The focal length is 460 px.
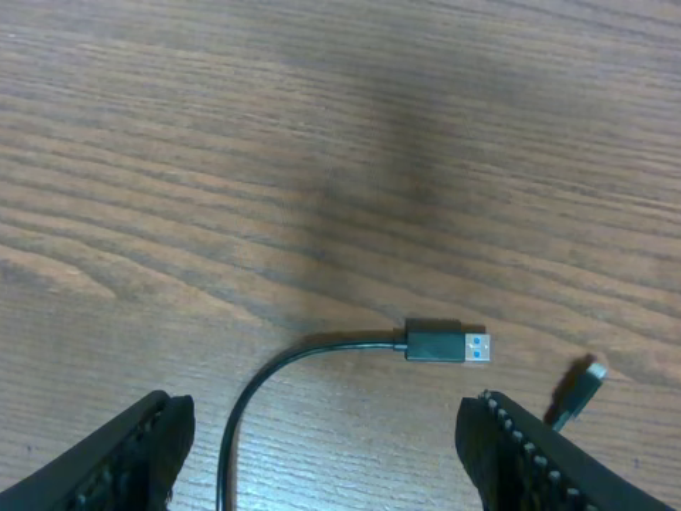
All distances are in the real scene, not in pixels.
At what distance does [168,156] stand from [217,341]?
0.100 m

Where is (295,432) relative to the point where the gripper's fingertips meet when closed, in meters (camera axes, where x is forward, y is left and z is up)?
(0.117, 0.017, -0.048)

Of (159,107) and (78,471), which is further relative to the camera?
(159,107)

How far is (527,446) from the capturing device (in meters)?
0.074

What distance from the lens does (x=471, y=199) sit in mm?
238

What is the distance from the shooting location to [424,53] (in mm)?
256

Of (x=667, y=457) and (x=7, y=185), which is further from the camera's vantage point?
(x=7, y=185)

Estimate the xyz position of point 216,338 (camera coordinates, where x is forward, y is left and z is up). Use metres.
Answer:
(0.220, 0.060, -0.040)

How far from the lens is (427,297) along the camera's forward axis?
22.7 centimetres

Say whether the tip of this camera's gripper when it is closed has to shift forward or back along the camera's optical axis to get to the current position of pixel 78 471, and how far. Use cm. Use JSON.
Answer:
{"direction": "back", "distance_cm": 3.6}

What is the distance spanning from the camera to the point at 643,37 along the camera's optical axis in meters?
0.261

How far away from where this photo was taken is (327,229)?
233 millimetres

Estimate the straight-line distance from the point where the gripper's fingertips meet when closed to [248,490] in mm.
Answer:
137

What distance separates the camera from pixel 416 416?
8.44 inches

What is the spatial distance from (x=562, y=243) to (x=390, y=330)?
0.321 ft

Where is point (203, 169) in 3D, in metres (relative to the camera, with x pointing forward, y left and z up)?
(0.238, 0.071, 0.045)

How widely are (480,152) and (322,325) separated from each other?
12.2cm

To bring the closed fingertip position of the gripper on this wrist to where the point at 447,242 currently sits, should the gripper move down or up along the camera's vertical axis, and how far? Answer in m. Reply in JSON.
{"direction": "up", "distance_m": 0.041}

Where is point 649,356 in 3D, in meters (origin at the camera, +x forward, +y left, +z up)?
(0.223, -0.148, -0.049)

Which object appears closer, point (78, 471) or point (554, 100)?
point (78, 471)

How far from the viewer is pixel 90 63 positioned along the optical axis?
0.250 meters

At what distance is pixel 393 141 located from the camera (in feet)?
0.801

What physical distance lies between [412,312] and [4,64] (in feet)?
0.853

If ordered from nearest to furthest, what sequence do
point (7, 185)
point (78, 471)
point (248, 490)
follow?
point (78, 471), point (248, 490), point (7, 185)

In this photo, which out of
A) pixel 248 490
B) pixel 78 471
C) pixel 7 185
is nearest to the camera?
pixel 78 471

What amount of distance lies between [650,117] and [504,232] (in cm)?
10.7
